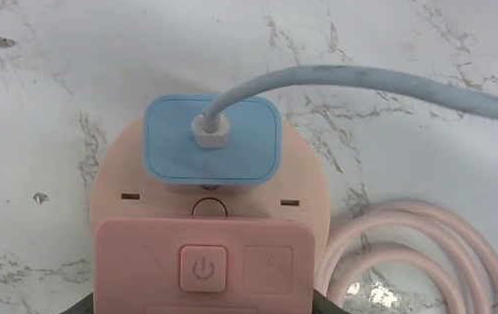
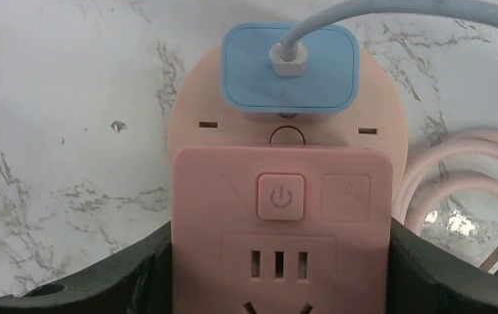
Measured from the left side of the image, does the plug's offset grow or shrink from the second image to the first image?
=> shrink
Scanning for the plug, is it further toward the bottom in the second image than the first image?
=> no
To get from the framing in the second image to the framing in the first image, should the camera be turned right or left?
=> right
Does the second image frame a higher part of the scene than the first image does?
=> no
